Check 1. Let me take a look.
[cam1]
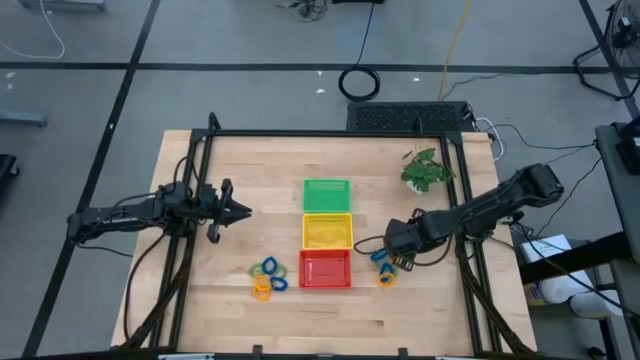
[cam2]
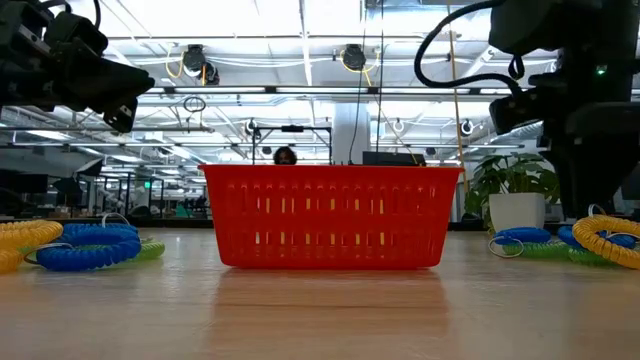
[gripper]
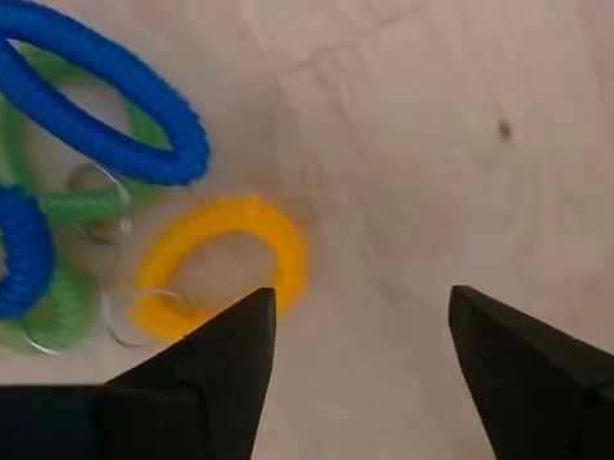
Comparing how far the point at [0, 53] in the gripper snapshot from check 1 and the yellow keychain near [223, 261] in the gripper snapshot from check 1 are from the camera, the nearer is the point at [0, 53] in the gripper snapshot from check 1.
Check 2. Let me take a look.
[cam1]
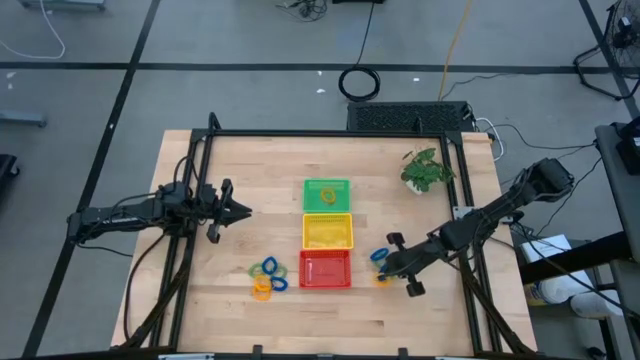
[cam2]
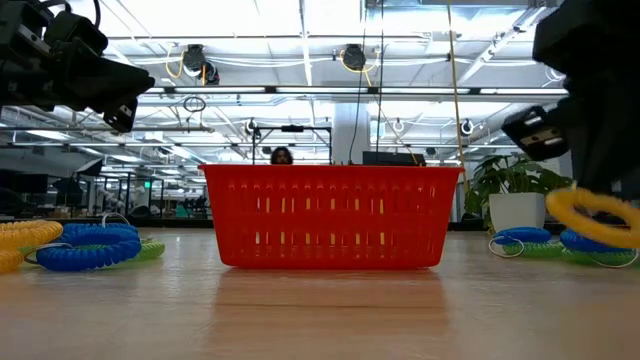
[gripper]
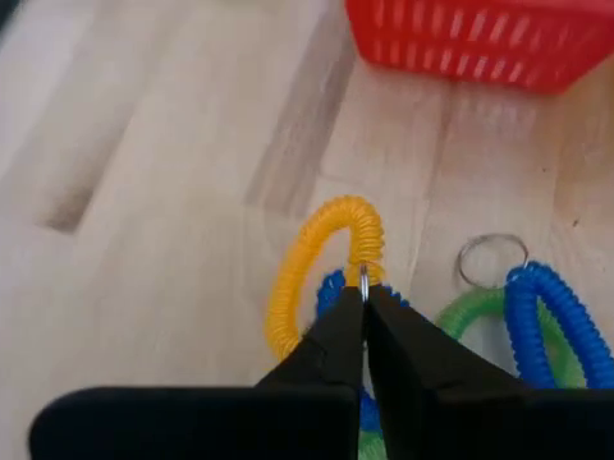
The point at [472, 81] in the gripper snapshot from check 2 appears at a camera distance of 18 cm.
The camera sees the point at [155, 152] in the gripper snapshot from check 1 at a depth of 11 cm.
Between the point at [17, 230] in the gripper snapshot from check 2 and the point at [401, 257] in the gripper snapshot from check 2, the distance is 16 cm.
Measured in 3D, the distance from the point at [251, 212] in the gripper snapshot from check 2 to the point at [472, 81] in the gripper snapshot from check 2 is 11 cm.
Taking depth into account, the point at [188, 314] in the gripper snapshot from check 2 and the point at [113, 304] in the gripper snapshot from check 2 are 3 cm apart.
